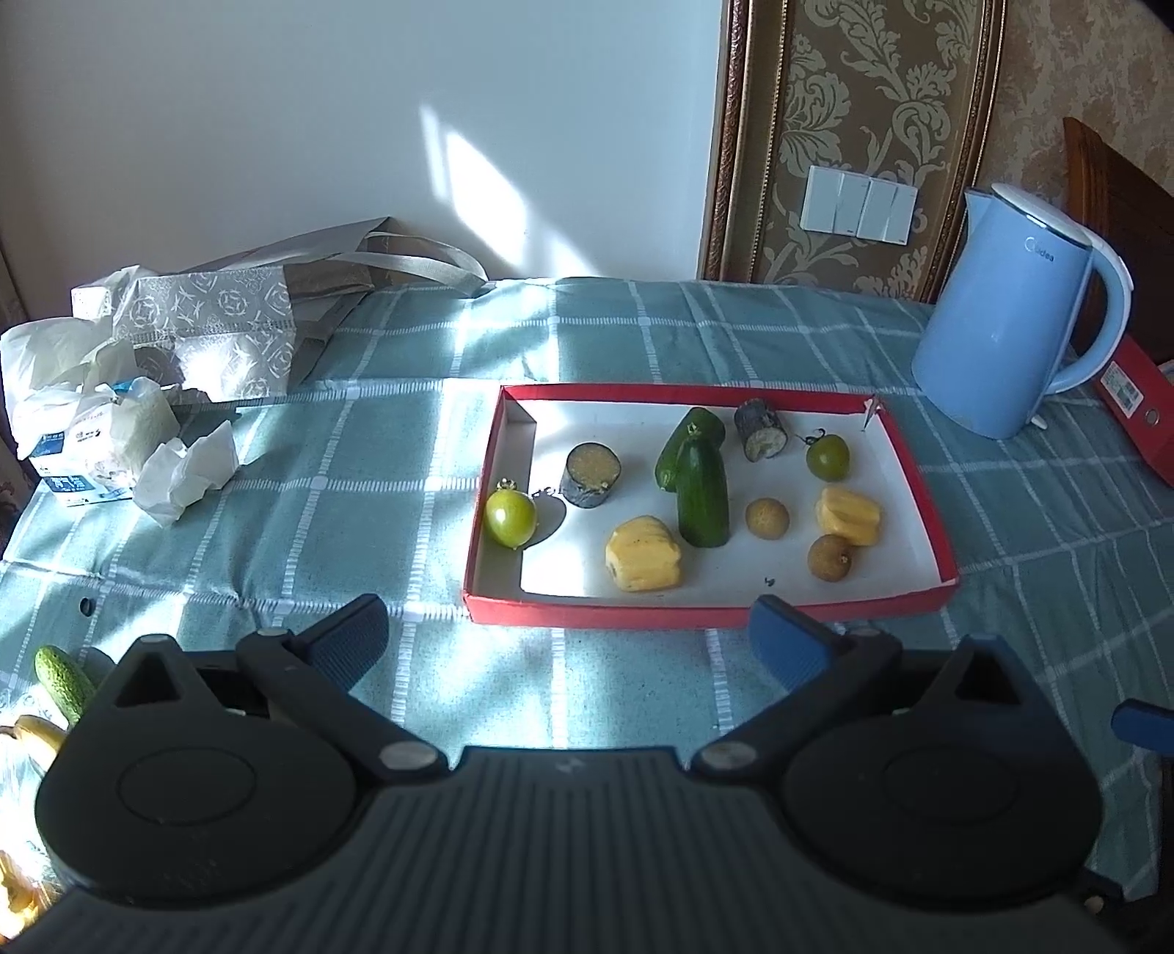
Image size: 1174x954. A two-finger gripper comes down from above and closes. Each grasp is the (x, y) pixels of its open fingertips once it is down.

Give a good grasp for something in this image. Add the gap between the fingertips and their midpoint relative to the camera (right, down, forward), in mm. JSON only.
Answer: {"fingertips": [[588, 555], [696, 576]], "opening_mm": 69, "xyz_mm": [45, 62, 332]}

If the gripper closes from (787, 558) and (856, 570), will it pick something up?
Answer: Yes

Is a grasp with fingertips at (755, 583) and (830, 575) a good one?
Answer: No

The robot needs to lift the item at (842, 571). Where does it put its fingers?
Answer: [[775, 566], [865, 569]]

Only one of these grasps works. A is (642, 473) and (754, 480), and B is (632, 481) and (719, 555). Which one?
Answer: A

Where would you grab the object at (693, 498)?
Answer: [[663, 499], [730, 467]]

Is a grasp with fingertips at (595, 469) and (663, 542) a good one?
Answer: No

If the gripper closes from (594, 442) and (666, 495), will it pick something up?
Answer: No

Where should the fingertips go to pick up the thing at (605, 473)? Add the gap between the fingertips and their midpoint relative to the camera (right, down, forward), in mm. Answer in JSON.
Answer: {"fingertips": [[545, 487], [631, 492]], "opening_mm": 58, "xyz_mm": [13, 17, 372]}

